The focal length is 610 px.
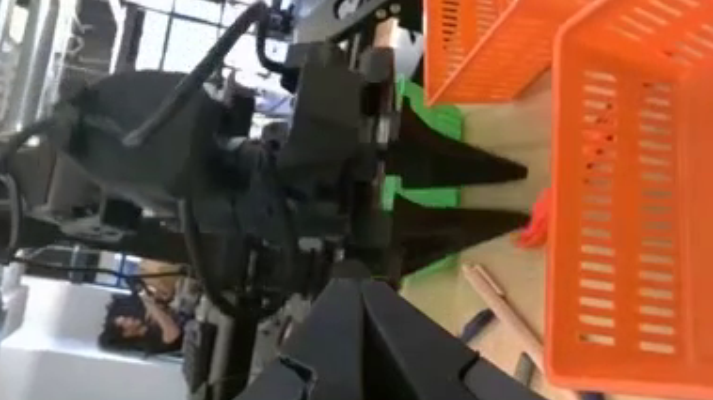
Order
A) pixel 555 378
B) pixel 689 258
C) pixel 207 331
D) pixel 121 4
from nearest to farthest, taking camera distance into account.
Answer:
pixel 555 378, pixel 689 258, pixel 207 331, pixel 121 4

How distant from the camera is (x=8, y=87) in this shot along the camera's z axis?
146.43 inches

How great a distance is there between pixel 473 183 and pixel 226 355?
88.3 centimetres

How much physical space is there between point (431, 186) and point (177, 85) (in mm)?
163

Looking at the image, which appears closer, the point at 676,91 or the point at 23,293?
the point at 676,91

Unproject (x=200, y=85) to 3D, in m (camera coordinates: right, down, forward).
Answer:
(-0.069, -0.050, 0.263)

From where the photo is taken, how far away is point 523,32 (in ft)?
1.129

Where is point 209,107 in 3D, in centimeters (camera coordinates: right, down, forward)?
(-6.7, -4.2, 27.3)

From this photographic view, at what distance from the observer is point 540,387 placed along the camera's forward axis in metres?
0.331

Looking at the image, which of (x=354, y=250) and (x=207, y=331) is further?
(x=207, y=331)

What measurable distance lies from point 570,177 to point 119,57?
13.786ft

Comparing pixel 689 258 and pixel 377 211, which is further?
pixel 377 211

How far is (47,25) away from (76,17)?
0.608ft

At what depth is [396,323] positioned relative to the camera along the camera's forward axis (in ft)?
0.284

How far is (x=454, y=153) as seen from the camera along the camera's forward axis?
1.136 feet

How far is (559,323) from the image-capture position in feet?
0.779

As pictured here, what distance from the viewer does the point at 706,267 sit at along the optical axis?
0.809 feet

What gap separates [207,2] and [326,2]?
3863mm

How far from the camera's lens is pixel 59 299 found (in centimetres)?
417.8

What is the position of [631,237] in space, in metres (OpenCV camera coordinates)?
(0.109, 0.015, 0.254)

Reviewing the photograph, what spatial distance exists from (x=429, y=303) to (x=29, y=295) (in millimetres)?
4378

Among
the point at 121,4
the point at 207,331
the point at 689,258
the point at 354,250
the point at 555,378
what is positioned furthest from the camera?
the point at 121,4

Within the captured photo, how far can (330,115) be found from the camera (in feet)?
0.934
